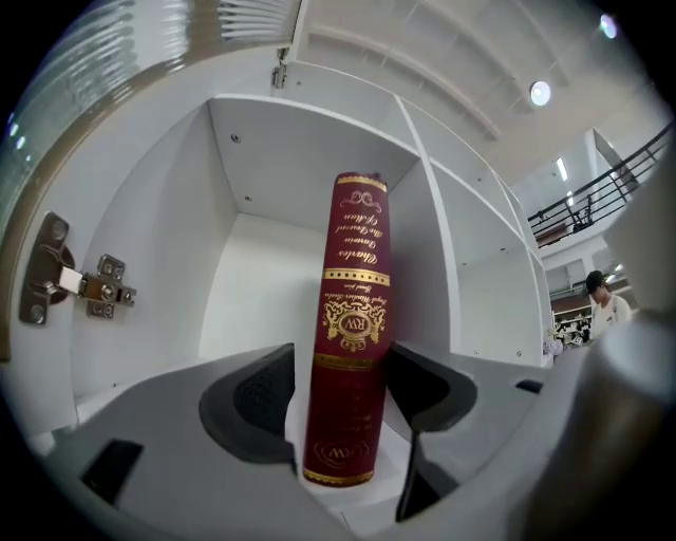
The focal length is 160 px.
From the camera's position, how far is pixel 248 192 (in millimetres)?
253

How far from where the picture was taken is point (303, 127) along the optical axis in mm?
146

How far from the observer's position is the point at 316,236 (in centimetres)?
34.8

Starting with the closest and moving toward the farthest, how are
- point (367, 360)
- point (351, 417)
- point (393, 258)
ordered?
point (351, 417)
point (367, 360)
point (393, 258)

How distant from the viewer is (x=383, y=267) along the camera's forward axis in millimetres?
114

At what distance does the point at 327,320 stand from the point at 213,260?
27.8 cm

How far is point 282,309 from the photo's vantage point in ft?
0.93

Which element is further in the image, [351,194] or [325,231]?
[325,231]

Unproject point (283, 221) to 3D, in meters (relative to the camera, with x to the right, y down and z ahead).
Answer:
(-0.122, -0.106, 0.330)

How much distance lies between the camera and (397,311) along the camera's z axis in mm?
164

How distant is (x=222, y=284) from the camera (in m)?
0.26

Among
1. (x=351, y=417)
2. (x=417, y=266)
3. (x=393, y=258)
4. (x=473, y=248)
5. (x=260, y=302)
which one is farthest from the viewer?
(x=473, y=248)

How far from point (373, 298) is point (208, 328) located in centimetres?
30.0

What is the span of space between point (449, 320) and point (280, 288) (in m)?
0.27

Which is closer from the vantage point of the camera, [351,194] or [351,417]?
[351,417]

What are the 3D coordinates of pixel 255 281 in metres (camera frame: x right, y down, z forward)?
(-0.161, 0.022, 0.282)

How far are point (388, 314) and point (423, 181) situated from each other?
0.509 feet

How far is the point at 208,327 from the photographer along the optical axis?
0.23 m

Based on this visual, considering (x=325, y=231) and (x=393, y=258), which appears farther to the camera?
(x=325, y=231)

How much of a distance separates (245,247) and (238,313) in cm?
12.9

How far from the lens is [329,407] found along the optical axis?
72 millimetres

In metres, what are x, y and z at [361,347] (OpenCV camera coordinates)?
(0.013, 0.047, 0.091)

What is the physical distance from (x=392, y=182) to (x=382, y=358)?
224mm
